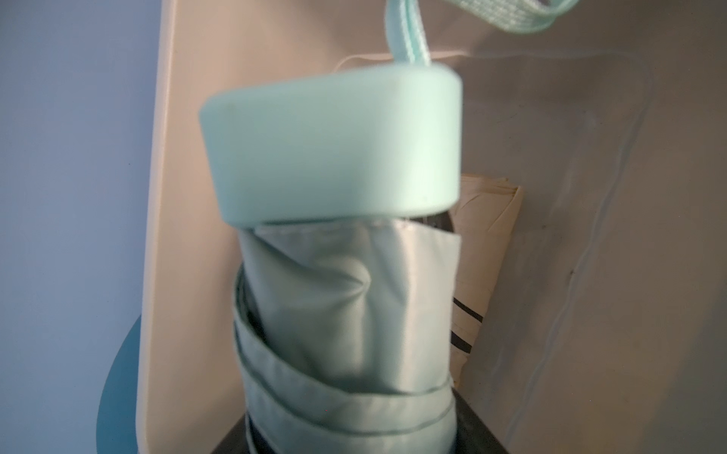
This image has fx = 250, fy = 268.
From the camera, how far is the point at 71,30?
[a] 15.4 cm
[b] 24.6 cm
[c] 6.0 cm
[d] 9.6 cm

[a]

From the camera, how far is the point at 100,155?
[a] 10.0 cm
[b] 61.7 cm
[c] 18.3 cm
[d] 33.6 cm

[c]

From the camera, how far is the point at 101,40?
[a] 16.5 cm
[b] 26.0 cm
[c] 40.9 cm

[a]

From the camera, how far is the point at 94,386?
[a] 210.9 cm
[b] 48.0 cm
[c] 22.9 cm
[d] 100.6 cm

[c]

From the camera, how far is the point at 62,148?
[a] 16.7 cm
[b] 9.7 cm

[a]

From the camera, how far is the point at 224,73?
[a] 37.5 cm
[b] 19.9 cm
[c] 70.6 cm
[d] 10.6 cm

[d]

